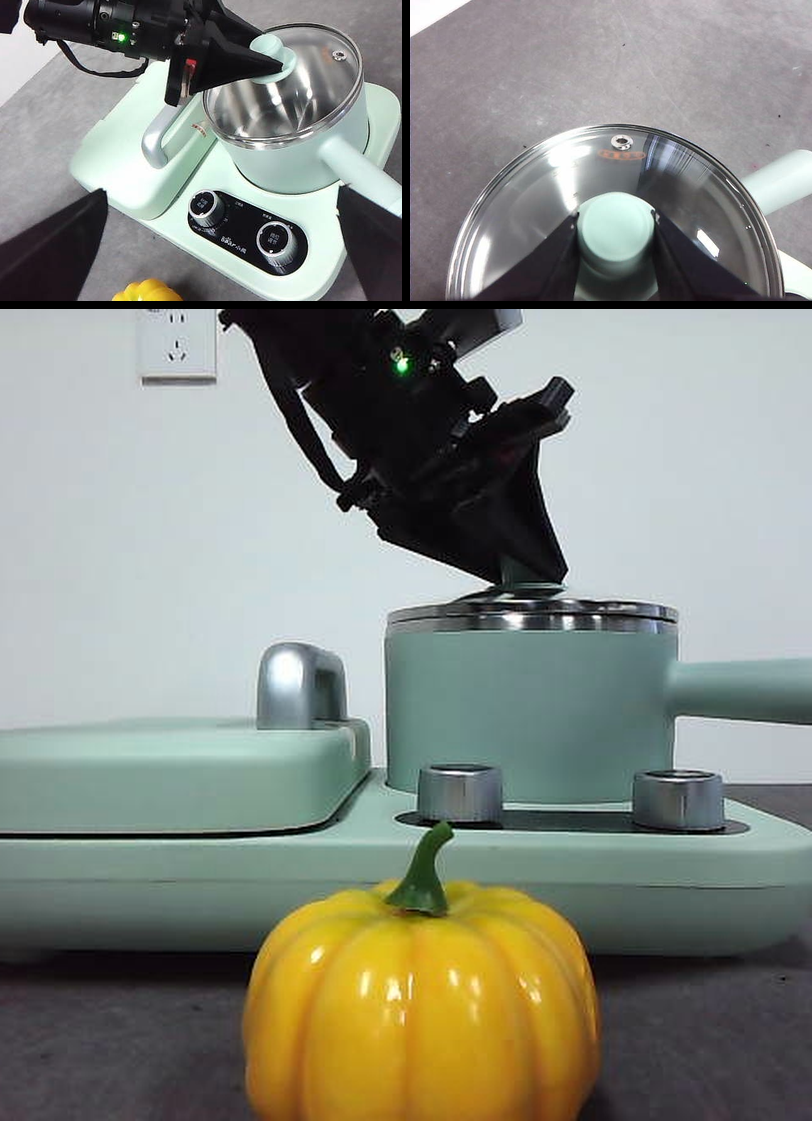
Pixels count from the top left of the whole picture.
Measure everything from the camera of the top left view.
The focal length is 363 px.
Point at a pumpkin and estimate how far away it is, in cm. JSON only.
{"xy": [147, 294], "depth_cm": 35.6}
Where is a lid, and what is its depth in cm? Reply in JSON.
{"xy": [320, 57], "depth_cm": 35.0}
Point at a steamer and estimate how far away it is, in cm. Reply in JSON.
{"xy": [296, 154], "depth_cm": 31.2}
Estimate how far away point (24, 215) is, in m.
0.566
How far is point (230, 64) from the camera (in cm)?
30.2
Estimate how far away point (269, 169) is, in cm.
33.5
